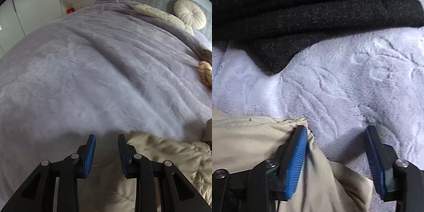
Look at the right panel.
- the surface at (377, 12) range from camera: 117 mm
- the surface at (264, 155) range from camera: 100 mm
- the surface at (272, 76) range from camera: 141 mm
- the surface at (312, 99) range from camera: 135 mm
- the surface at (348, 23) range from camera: 120 mm
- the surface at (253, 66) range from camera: 143 mm
